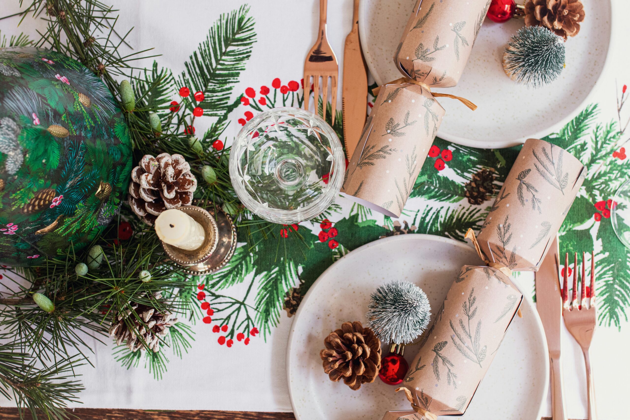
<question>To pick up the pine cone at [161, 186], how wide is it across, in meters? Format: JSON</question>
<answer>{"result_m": 0.065}</answer>
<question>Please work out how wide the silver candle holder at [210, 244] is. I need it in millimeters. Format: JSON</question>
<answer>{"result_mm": 68}</answer>
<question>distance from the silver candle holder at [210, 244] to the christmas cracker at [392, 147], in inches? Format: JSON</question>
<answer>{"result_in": 7.3}</answer>
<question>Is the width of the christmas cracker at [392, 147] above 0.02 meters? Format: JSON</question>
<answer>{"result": true}</answer>
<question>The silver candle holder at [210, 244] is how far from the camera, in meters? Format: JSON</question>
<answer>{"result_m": 0.421}</answer>
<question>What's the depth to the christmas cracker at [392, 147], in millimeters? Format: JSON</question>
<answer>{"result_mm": 401}</answer>
